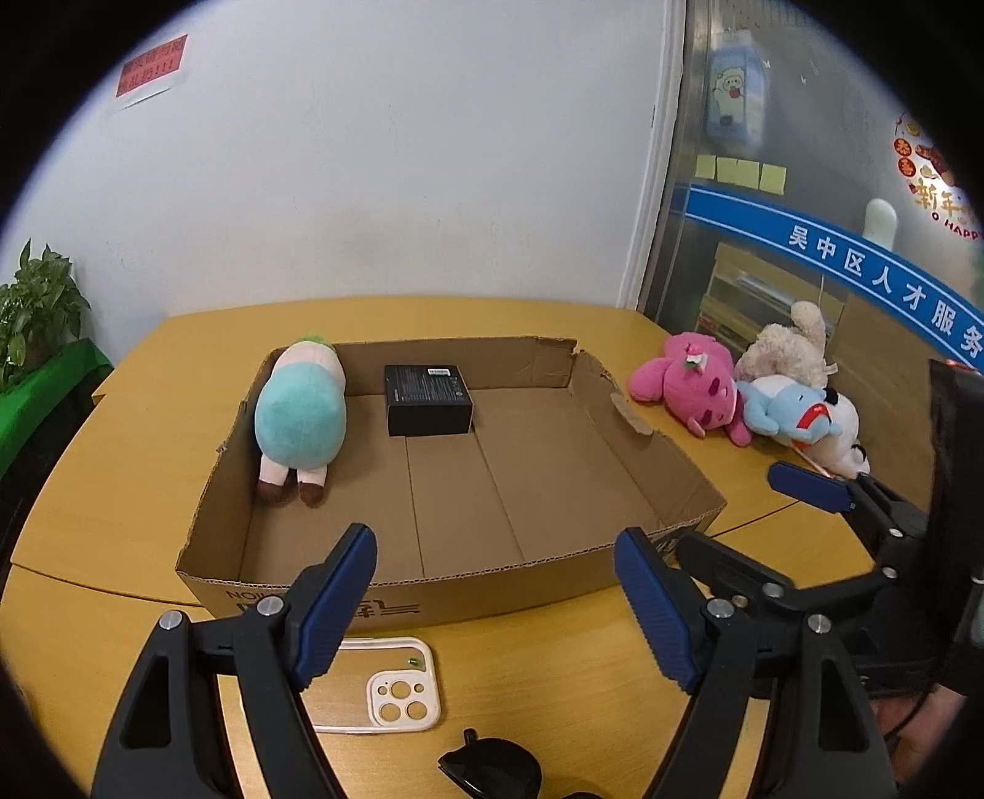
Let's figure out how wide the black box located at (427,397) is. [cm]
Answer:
10.0cm
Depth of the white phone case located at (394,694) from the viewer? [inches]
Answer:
8.3in
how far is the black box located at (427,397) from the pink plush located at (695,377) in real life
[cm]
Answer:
38.4cm
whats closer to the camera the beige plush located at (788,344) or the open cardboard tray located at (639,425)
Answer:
the open cardboard tray
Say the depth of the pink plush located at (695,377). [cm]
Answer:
50.2cm
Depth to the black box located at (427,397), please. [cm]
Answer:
42.9cm
